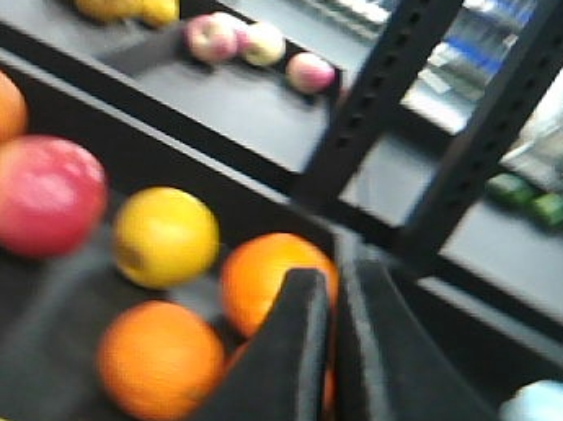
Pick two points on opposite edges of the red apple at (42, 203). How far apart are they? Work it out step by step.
Actual span ≈ 9.1 cm
Edges: (27, 257), (61, 139)
Span in pixels = √((61 − 27)² + (257 − 139)²) = 123 px
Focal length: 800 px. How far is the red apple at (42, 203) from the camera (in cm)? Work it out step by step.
Distance from the camera = focal length × actual span / span in pixels = 800 × 9.1 / 123 = 59.2 cm
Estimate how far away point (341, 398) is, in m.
0.092
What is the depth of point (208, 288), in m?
0.732
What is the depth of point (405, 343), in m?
0.089
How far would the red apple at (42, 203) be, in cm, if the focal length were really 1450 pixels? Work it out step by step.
Distance from the camera = focal length × actual span / span in pixels = 1450 × 9.1 / 123 = 107.3 cm
